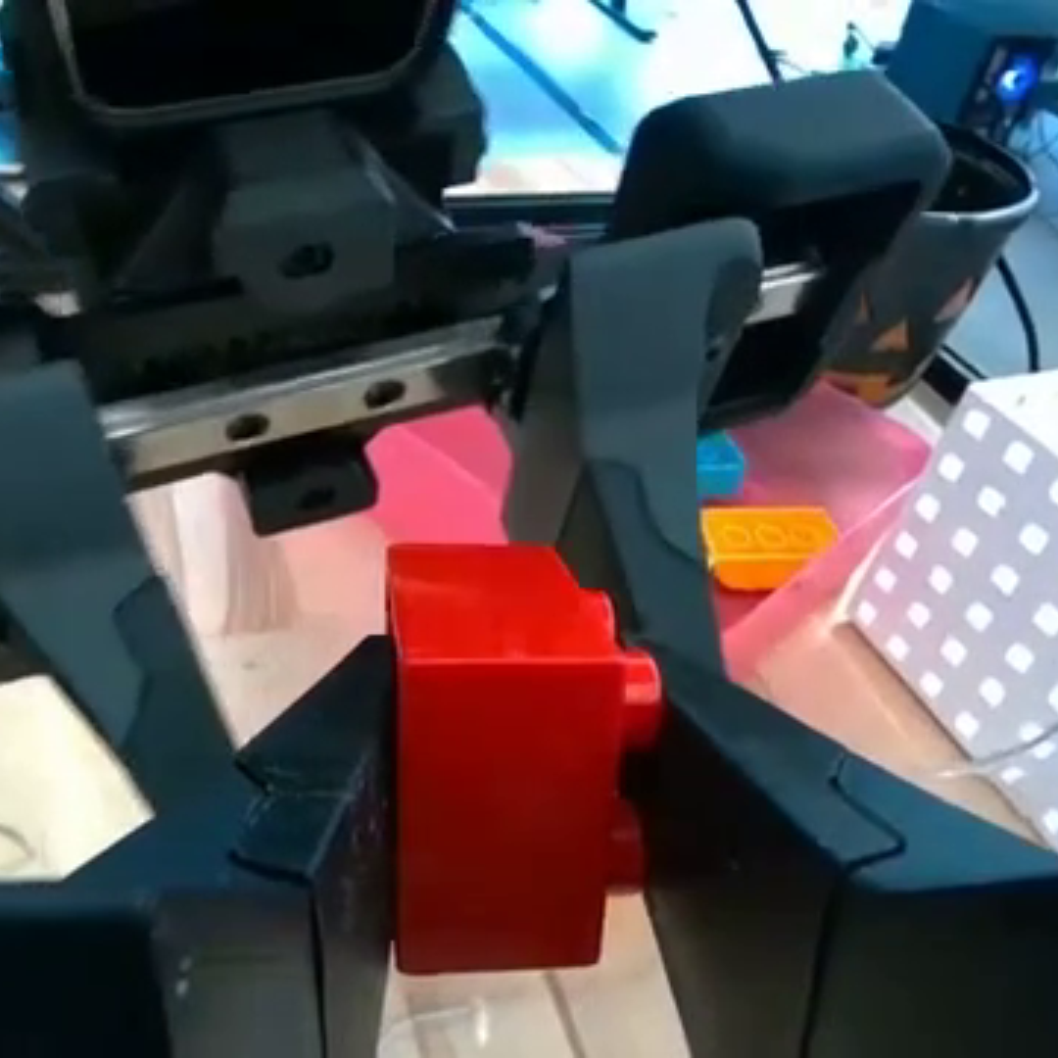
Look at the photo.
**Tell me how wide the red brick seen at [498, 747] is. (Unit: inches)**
about 0.8 inches

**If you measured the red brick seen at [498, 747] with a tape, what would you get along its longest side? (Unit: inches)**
about 1.7 inches

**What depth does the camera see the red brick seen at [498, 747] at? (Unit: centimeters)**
about 8.3 centimeters

